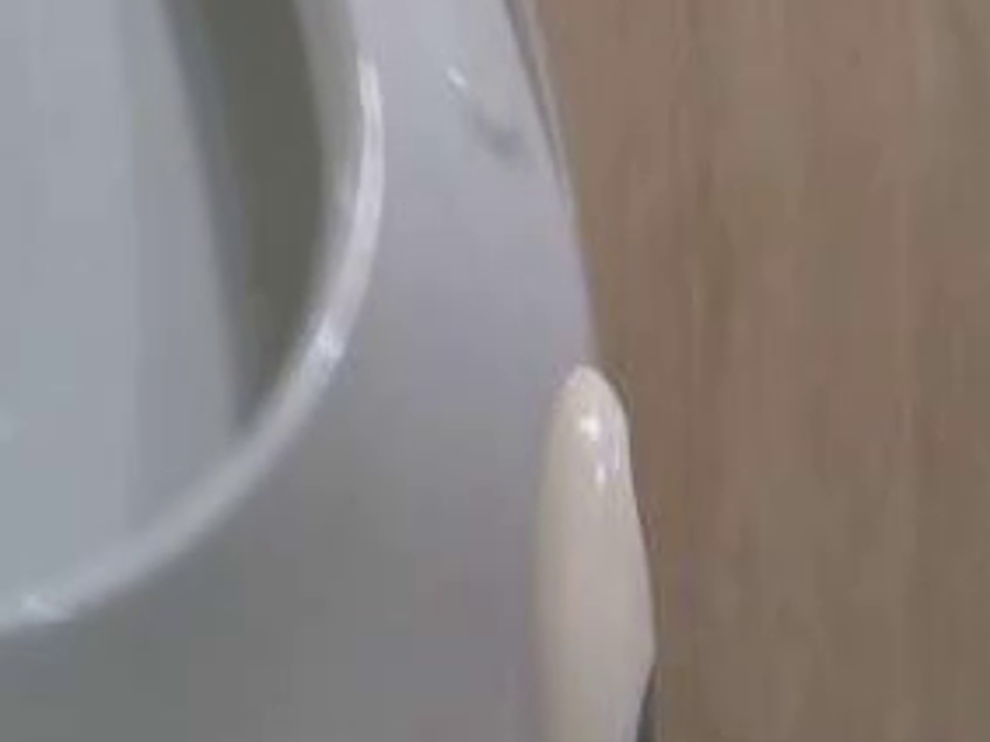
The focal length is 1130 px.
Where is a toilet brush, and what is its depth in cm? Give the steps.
Location: (582, 673)
Edge pixels: (534, 680), (653, 685)
Size in pixels = sqrt((653 - 534)**2 + (685 - 680)**2) = 119 px
Physical size ~ 1.9 cm
Distance from the camera = focal length * physical size / size in pixels = 1130 * 1.9 / 119 = 18.0 cm
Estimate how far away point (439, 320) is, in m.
0.270
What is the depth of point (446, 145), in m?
0.287
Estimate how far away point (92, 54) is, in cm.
29.9
